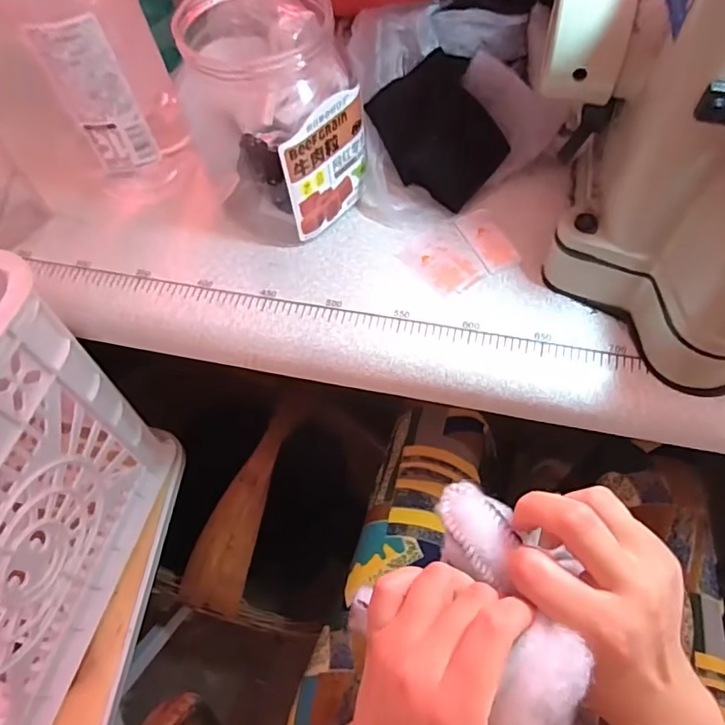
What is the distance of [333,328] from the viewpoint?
387 mm

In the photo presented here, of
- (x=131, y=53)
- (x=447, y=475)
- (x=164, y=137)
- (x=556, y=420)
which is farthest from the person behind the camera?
(x=447, y=475)

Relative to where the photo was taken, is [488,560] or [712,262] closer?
[488,560]

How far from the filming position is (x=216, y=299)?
407 mm

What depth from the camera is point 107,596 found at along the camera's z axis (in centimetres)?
49.9

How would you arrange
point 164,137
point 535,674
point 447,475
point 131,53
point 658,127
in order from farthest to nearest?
1. point 447,475
2. point 164,137
3. point 131,53
4. point 658,127
5. point 535,674

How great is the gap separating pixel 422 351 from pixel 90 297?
10.15 inches

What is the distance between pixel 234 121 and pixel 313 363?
0.622 ft

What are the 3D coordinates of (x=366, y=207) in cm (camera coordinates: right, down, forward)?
(0.4, -12.4, 44.3)

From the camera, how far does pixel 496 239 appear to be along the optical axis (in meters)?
0.415

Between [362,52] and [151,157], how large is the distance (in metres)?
0.182

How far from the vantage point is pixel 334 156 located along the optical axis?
0.392 meters

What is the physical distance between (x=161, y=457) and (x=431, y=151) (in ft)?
1.319

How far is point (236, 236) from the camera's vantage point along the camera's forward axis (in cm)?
43.5

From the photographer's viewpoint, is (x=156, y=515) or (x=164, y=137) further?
(x=156, y=515)

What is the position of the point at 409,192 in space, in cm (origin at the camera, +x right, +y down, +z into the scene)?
(3.9, -13.6, 44.4)

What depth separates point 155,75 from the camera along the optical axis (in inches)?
16.84

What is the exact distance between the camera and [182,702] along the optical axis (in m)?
0.373

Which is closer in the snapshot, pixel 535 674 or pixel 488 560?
pixel 535 674

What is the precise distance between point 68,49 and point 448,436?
42.0 centimetres

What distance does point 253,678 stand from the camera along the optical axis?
850 mm

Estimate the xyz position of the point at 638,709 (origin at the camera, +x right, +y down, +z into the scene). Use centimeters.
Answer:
(13.0, 16.4, 22.9)

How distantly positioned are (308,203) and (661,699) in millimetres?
367
